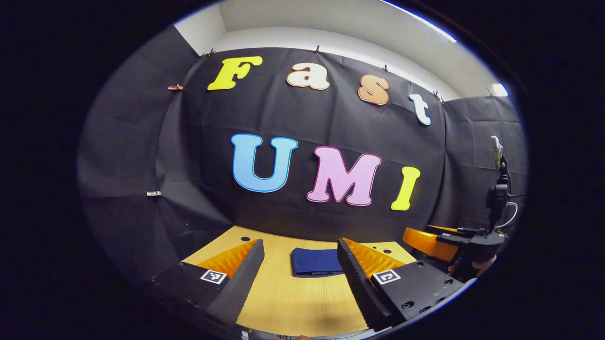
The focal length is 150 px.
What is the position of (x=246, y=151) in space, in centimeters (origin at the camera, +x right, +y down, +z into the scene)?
(-28.3, -12.6, 72.5)

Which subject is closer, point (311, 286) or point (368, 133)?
point (311, 286)

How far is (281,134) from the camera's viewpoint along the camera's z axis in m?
0.741

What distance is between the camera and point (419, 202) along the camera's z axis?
0.764m

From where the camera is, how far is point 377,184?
29.84 inches

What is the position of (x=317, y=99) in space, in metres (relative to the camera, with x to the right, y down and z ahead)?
(0.094, -0.485, 0.778)

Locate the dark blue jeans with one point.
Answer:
(316, 263)

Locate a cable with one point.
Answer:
(516, 210)

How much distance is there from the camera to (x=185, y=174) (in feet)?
2.379

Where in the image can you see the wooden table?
[293, 302]

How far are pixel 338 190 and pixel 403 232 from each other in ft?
2.083

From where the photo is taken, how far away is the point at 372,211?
767 mm

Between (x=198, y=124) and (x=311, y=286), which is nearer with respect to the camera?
(x=311, y=286)

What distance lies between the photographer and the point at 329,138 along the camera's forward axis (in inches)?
29.62

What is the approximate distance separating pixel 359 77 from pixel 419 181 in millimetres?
918

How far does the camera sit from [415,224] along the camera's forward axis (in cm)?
76.7

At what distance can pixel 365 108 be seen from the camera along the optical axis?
79.4 cm

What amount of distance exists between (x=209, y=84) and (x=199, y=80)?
14.1cm

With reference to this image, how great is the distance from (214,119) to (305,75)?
0.645 m
